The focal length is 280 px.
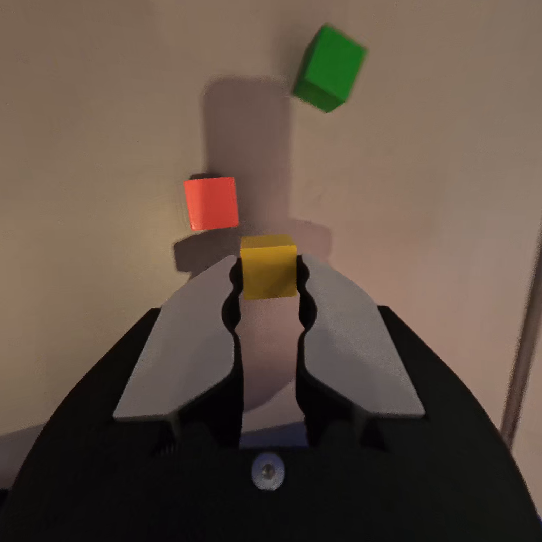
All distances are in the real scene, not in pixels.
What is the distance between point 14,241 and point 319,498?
0.188m

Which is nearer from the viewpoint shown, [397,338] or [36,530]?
[36,530]

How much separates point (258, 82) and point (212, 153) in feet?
0.150

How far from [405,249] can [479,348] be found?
0.419 feet

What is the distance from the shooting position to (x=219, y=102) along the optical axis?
156 millimetres

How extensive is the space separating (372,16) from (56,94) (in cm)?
17.3

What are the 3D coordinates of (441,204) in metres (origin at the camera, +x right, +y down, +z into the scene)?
(0.123, -0.048, 0.203)

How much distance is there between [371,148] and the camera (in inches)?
7.12

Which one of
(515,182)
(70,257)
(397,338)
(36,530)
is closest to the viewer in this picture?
(36,530)

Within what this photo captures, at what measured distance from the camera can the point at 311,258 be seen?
12.5 centimetres

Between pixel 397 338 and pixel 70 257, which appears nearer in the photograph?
pixel 397 338

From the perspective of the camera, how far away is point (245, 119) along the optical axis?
161 mm

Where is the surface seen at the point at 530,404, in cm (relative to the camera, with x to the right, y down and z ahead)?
(26.7, 13.7, 28.6)

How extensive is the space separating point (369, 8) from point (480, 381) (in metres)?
0.304

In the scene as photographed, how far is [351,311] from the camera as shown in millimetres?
93

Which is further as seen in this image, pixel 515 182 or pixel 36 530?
pixel 515 182

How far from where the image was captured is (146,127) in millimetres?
152

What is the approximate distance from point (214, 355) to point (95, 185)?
130 millimetres

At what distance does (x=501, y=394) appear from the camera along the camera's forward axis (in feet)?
0.889

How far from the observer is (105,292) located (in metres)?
0.169

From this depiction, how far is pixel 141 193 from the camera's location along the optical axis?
15.9 centimetres

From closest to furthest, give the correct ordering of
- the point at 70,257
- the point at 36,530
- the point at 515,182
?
1. the point at 36,530
2. the point at 70,257
3. the point at 515,182

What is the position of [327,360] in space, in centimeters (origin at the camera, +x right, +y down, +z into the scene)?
(1.5, 2.4, 7.6)
